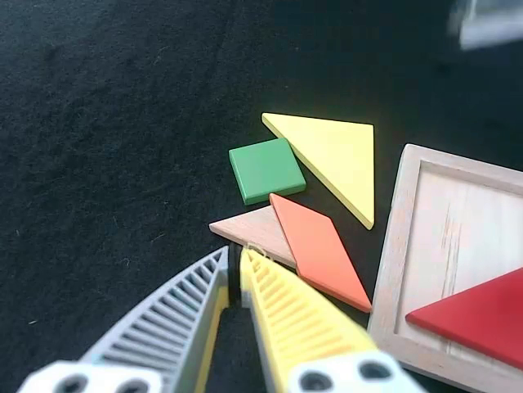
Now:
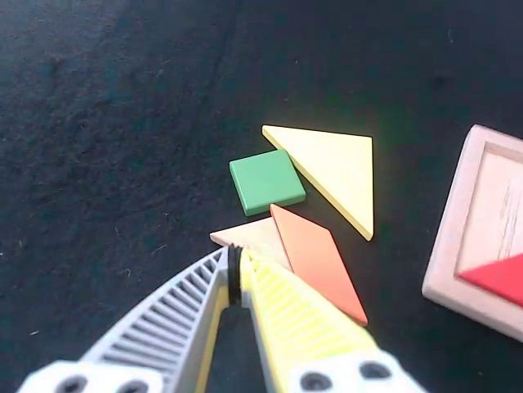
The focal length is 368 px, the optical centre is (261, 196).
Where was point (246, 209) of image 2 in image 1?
[245, 198]
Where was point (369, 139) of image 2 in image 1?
[371, 127]
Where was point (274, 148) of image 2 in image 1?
[275, 136]
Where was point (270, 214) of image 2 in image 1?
[270, 203]
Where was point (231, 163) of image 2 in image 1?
[231, 151]
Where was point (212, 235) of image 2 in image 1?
[211, 225]
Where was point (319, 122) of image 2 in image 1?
[320, 110]
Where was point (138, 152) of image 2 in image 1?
[136, 140]
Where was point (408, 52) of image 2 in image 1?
[410, 39]
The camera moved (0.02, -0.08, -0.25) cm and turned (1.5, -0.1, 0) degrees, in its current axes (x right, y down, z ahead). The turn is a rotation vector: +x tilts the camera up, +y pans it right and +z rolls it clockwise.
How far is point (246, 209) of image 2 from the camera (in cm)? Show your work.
Match in image 1: (245, 198)
Lens distortion: small
Without the rotation = (245, 198) rotated by (-1.5, 0.1, 0) degrees = (246, 208)
Disparity in y = 208 - 209 = -1 px, too small to triangulate
Estimated depth: about 19.5 cm
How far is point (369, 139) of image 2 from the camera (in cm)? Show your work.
Match in image 1: (371, 127)
Lens distortion: small
Without the rotation = (371, 127) rotated by (-1.5, 0.1, 0) degrees = (371, 137)
Disparity in x = 371 - 369 = 2 px, too small to triangulate
Estimated depth: about 22.0 cm
